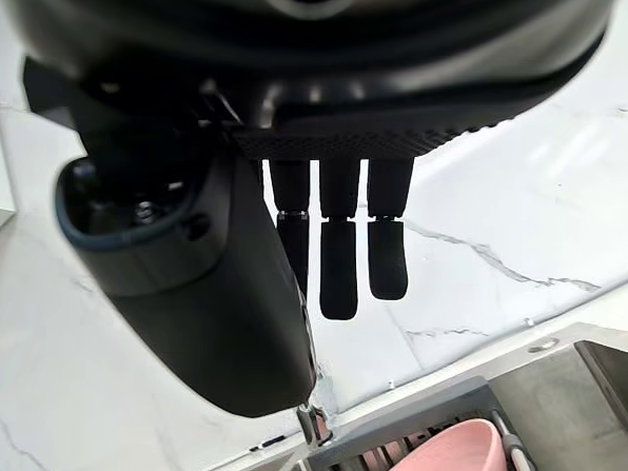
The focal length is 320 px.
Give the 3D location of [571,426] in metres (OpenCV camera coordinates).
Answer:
(0.222, 0.165, 0.259)

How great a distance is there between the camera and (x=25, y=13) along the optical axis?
41 mm

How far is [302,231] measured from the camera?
5.28 inches

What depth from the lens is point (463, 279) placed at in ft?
1.46

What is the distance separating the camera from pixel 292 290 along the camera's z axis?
73 millimetres

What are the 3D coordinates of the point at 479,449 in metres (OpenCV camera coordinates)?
(0.120, 0.156, 0.221)

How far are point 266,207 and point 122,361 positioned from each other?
774mm

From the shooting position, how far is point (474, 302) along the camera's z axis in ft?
1.43

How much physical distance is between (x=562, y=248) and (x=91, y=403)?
93.2 centimetres

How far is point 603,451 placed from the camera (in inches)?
9.77

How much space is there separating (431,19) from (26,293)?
43.19 inches

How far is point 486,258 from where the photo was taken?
43.9 centimetres

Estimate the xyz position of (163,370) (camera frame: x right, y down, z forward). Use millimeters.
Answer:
(-300, 270, 629)

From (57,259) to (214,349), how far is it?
950 millimetres

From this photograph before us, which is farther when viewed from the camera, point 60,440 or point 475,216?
point 60,440

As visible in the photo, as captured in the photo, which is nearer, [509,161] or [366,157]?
[366,157]

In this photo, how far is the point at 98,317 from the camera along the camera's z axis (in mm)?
713

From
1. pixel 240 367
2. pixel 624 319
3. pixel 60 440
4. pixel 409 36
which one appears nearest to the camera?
pixel 409 36

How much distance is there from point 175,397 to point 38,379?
0.43 meters

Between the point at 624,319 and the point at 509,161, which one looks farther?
the point at 509,161

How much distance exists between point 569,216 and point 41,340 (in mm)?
1104

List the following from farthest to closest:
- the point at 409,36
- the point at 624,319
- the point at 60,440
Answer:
1. the point at 60,440
2. the point at 624,319
3. the point at 409,36

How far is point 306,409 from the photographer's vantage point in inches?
14.68
